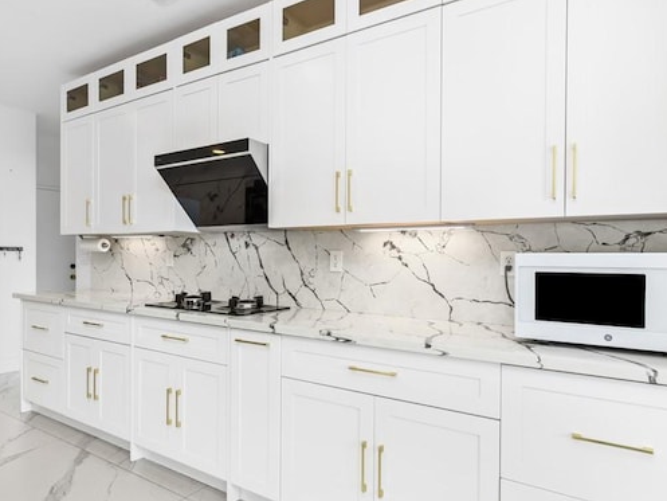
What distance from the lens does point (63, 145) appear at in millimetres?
3404

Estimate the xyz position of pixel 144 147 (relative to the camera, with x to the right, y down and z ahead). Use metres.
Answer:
(-1.26, -0.69, 2.90)

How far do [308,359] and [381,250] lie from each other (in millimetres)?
770

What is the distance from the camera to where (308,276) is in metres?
2.62

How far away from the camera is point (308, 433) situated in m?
1.87

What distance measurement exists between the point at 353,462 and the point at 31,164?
4706mm

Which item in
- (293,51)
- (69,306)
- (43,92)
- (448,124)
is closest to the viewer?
(448,124)

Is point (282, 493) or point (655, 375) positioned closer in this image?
point (655, 375)

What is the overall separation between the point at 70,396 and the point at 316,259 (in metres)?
1.92

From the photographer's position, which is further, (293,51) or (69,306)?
(69,306)

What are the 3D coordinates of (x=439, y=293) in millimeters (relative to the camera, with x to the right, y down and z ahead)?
(518, 213, 2216)

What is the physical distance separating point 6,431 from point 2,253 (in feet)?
7.15

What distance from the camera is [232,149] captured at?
2228 mm

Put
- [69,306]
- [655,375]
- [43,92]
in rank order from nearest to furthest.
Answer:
[655,375] < [69,306] < [43,92]

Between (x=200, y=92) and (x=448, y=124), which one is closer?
(x=448, y=124)

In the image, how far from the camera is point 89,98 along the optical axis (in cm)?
323

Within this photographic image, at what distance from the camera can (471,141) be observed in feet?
5.95

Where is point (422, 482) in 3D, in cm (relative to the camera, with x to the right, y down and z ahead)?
(32, 85, 163)

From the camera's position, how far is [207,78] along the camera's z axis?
102 inches

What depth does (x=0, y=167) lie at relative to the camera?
434cm

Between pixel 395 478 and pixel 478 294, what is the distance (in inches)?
35.9

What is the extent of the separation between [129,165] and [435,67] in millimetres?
2130

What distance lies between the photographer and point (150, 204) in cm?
288
